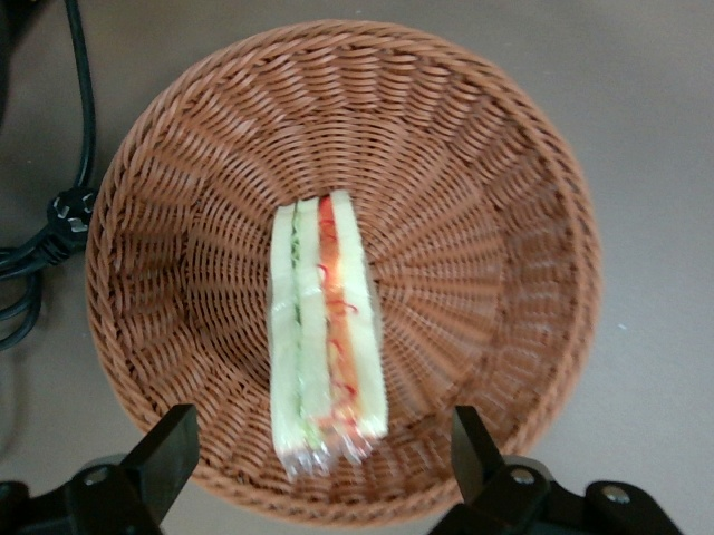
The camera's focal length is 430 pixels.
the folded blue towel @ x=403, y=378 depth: Not in frame.
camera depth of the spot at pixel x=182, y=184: 0.266 m.
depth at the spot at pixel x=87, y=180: 0.284 m.
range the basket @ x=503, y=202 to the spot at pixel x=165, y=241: 0.217 m.
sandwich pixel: x=328, y=336
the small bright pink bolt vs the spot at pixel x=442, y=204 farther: Small bright pink bolt not found.
